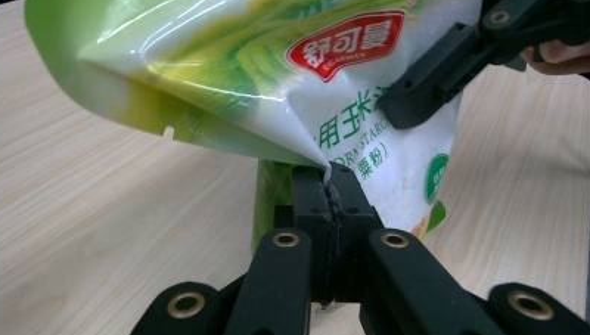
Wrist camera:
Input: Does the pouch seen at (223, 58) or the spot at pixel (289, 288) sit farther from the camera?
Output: The pouch seen at (223, 58).
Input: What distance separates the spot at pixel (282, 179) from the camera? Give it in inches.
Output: Its depth is about 4.5in.
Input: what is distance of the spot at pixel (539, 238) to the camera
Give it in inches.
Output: Depth: 8.3in.
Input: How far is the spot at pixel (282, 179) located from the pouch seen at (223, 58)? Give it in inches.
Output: It's about 1.9in.
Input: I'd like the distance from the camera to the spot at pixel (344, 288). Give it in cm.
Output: The spot at pixel (344, 288) sits about 8.1cm away.
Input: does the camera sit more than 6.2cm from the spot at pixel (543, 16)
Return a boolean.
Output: true
